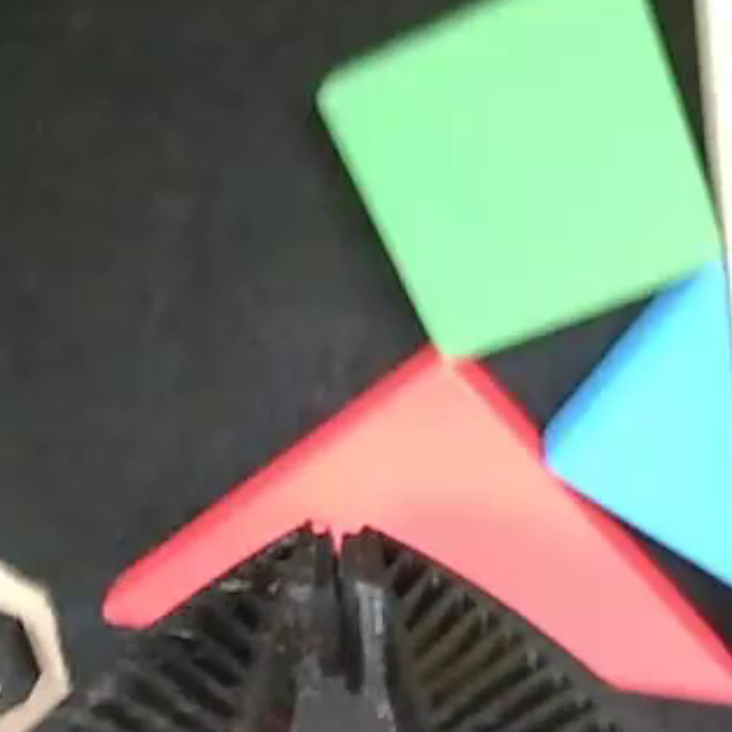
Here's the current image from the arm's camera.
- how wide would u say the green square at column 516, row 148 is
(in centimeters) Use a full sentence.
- In reality, the green square at column 516, row 148 is 3.5cm wide.
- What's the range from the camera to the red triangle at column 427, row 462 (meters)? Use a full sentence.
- The range from the camera to the red triangle at column 427, row 462 is 0.143m.
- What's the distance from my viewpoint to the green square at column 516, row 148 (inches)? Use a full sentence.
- The range from the camera to the green square at column 516, row 148 is 4.6in.
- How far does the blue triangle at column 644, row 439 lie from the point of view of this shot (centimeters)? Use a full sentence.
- In camera coordinates, the blue triangle at column 644, row 439 has a depth of 13.7cm.
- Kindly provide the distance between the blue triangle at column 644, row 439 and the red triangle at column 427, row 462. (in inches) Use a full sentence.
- The Euclidean distance from the blue triangle at column 644, row 439 to the red triangle at column 427, row 462 measures 1.1in.
